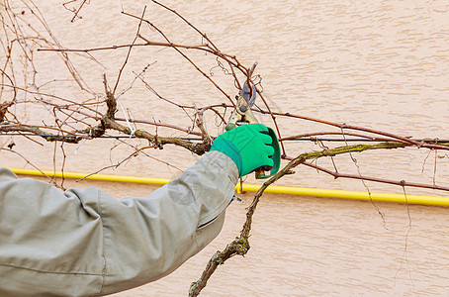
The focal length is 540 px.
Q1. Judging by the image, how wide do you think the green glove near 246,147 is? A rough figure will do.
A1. roughly 4 inches

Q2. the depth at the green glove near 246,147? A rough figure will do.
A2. roughly 39 inches

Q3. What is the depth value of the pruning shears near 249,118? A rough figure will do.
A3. roughly 42 inches

